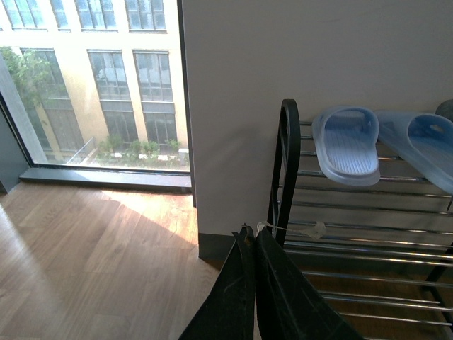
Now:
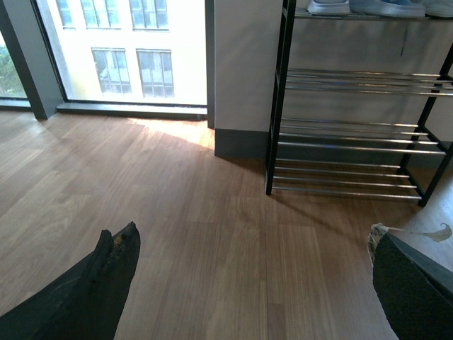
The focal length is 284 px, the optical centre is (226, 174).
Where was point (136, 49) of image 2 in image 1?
[133, 51]
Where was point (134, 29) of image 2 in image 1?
[130, 30]
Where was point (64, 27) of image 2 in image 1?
[60, 29]
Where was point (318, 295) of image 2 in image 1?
hidden
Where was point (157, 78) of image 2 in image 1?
[154, 80]
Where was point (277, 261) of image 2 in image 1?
hidden
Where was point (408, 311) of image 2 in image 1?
on the gripper
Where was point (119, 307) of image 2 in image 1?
on the gripper
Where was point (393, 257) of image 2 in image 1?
on the gripper
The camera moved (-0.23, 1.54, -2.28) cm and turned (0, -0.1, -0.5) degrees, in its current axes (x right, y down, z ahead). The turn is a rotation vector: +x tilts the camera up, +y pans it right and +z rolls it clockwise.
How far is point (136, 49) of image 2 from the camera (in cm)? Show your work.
Same point in image 1: (133, 51)
Lens distortion: small
With the camera's turn undone = (133, 51) rotated by (0, 0.1, 0.5) degrees = (135, 50)
Disparity in x = 135 − 136 = -1 px, too small to triangulate
Depth ≈ 151.7 cm
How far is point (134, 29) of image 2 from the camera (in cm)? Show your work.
Same point in image 1: (130, 30)
Lens distortion: small
With the camera's turn undone = (130, 30) rotated by (0, 0.1, 0.5) degrees = (132, 29)
Disparity in x = 132 − 134 = -2 px, too small to triangulate
Depth ≈ 146.2 cm
